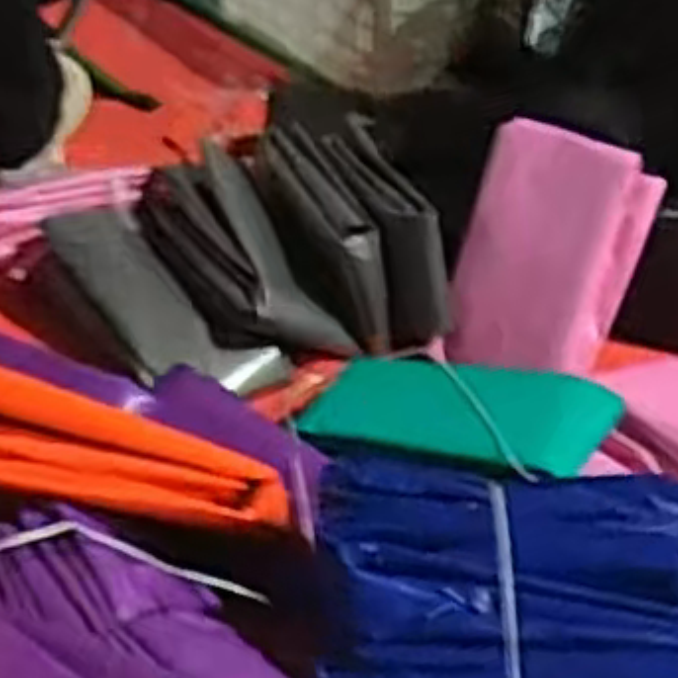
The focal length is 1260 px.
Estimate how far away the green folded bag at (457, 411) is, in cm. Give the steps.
Edge pixels: (314, 399), (613, 431)
Real span ≈ 31.7 cm
Span in pixels = √((613 − 314)² + (431 − 399)²) = 301 px
Depth = focal length × real span ÷ span in pixels = 1260 × 31.7 ÷ 301 = 132.7 cm
